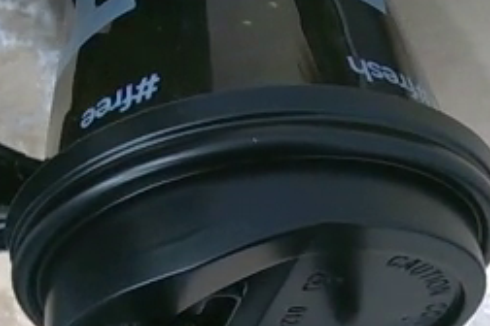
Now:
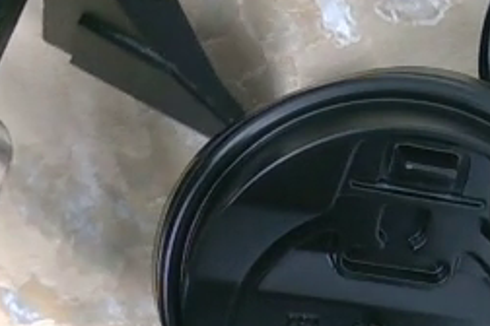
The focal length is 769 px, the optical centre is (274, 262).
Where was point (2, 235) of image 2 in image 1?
out of view
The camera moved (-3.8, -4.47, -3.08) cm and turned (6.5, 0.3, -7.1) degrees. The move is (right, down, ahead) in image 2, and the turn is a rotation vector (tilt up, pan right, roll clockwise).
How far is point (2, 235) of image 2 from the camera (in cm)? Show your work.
Same point in image 1: out of view, so can't triangulate
Estimated depth ≈ 29.9 cm
